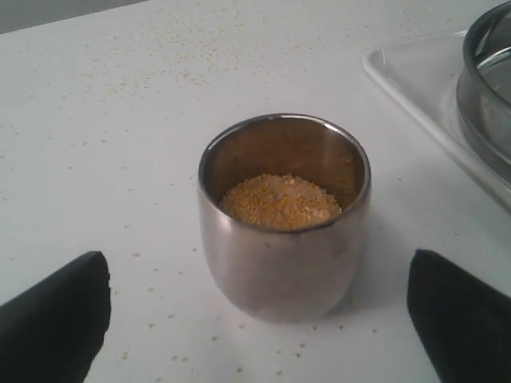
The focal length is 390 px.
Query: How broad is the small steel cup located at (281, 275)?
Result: 67 mm.
